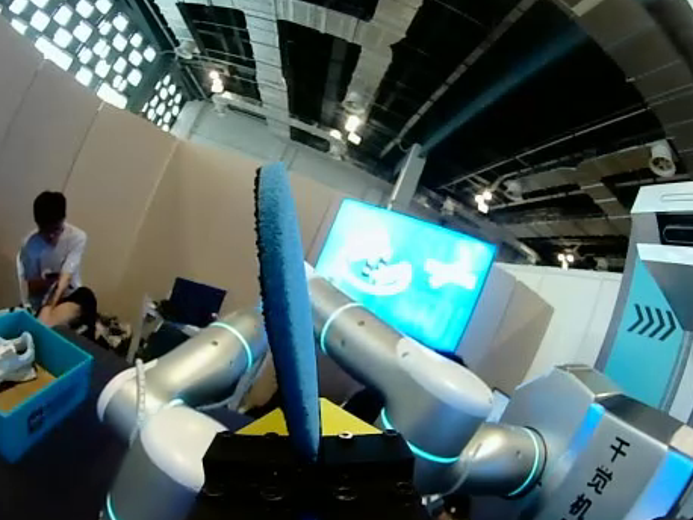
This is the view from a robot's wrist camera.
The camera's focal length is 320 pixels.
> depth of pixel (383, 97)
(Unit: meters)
Pixel (383, 97) appears at a camera distance of 5.44 metres.
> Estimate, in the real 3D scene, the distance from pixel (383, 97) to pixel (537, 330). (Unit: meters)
Measured point to point, pixel (383, 97) and pixel (537, 330) are 4.79 metres apart.
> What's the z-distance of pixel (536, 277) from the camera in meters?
The picture puts pixel (536, 277) at a depth of 3.13 metres.
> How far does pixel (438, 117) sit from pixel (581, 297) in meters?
In the real scene, pixel (581, 297) and pixel (438, 117) are separated by 4.07 metres, point to point.
